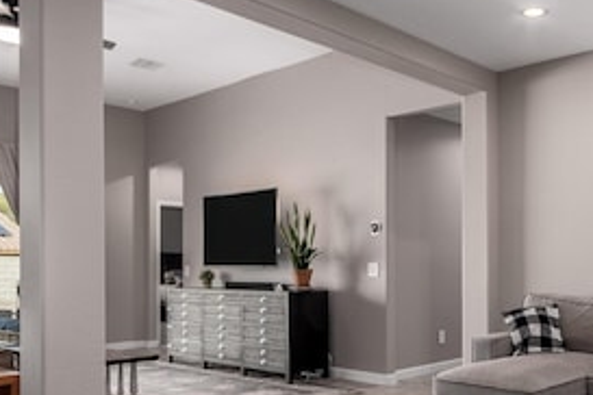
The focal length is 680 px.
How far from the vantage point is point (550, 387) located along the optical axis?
349 cm

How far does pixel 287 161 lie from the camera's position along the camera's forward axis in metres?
7.25

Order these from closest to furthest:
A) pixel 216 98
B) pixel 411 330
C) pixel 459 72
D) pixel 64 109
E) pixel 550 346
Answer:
pixel 64 109 < pixel 550 346 < pixel 459 72 < pixel 411 330 < pixel 216 98

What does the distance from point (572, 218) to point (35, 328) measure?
12.3 ft

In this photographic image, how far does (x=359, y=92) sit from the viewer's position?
6.53 metres

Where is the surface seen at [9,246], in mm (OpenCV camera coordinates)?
(-3128, 589, 8292)

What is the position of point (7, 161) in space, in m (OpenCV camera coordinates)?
(-3.05, -0.35, 8.12)

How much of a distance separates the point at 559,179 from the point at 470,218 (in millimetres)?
837

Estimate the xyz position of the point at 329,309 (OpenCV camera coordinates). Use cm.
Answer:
(35, 112, 670)

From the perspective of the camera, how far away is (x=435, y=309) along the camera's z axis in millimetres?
6709

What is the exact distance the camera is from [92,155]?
3242 mm

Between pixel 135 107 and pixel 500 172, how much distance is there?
5.27 m

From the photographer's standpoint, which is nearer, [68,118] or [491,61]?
[68,118]

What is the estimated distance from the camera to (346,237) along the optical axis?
21.6ft

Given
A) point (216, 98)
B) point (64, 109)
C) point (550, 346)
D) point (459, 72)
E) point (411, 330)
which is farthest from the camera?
point (216, 98)

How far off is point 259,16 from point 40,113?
1.53 m

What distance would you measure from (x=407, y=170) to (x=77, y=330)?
3.98m

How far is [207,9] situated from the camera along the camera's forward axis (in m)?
5.53

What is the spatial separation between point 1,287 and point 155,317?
1743 millimetres

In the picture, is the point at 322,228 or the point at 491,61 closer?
the point at 491,61

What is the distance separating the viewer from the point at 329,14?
14.3 feet

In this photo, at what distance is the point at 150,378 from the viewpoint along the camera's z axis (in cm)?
680

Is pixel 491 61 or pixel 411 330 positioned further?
pixel 411 330
